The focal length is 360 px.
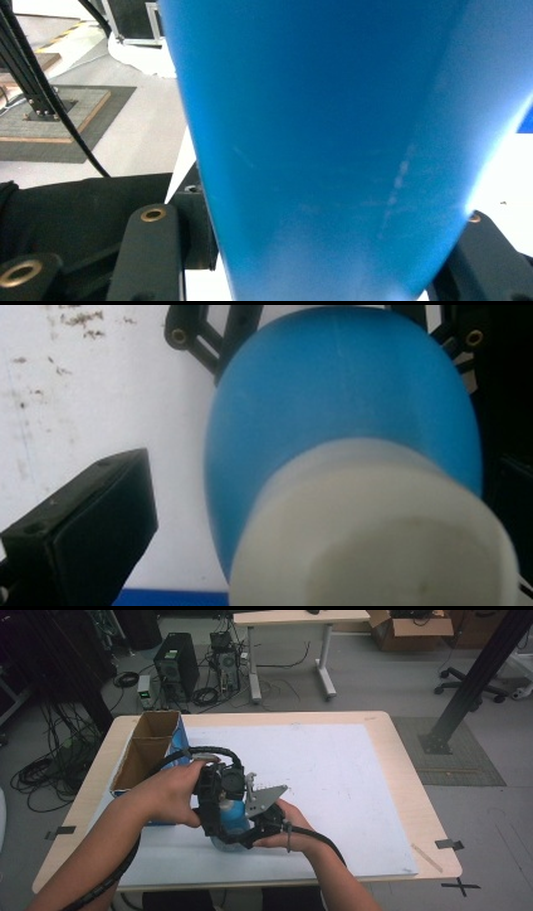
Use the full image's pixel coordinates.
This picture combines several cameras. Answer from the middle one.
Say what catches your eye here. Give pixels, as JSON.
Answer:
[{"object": "white cap", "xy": [371, 560]}]

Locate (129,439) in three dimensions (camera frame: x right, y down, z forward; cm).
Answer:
(-9.9, -1.2, 26.8)

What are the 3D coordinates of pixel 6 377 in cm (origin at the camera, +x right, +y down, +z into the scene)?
(-18.6, -5.6, 26.5)

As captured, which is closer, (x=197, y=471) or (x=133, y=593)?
(x=197, y=471)

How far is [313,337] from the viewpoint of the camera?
0.08m

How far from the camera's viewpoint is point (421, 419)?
0.235 ft

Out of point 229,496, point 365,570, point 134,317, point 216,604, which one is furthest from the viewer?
point 216,604

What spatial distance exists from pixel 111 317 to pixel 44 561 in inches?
8.85

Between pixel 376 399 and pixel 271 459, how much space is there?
0.081ft

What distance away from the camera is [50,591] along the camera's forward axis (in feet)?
0.21

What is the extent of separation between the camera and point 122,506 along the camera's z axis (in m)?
0.08

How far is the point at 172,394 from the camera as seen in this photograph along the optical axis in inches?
10.06

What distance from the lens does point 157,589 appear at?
0.30 m

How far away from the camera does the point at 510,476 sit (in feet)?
0.26

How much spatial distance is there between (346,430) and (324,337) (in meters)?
0.02

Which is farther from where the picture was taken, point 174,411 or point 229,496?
point 174,411

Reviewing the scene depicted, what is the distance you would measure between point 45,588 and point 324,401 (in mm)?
61

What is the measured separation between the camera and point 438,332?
112mm
